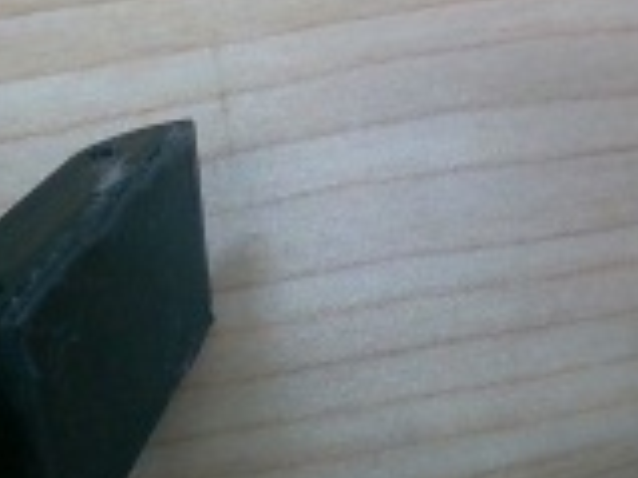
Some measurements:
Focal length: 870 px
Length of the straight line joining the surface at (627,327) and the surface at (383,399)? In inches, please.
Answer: Around 1.2in.
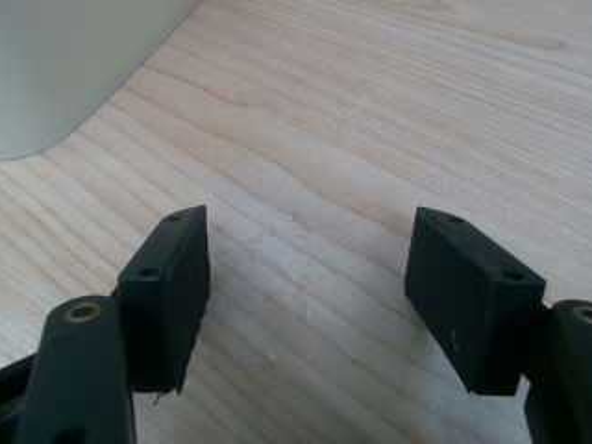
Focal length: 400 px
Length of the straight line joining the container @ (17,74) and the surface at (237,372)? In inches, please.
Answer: Around 3.9in.
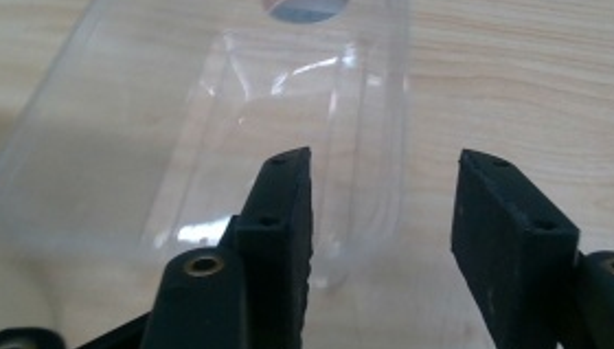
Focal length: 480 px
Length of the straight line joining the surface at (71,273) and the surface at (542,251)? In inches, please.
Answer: Around 6.9in.
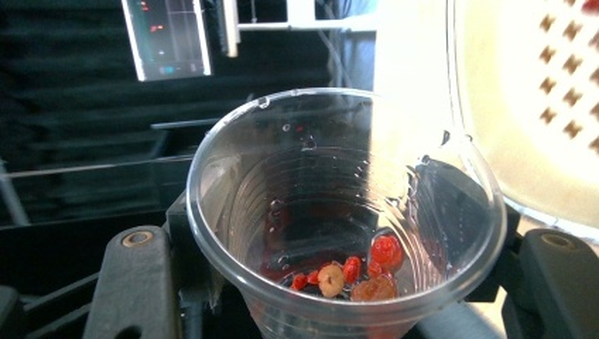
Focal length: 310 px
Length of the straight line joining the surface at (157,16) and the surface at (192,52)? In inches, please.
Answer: Around 9.4in.
